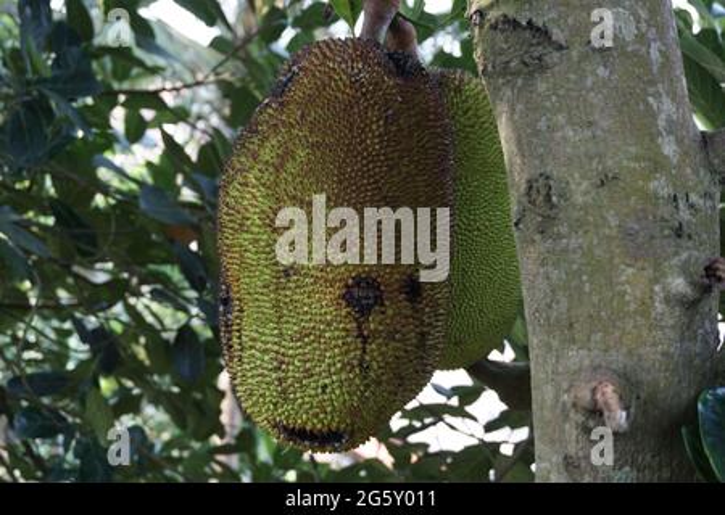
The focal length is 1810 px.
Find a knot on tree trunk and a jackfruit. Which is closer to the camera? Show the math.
Knot on tree trunk: at (604, 401), depth ≈ 157.5 cm
Jackfruit: at (331, 313), depth ≈ 191.8 cm
Comparison: 157.5 < 191.8
Answer: knot on tree trunk
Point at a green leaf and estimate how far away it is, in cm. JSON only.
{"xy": [39, 383], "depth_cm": 290.0}
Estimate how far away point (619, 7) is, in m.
1.73
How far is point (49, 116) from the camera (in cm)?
278.6
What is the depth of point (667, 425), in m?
1.61
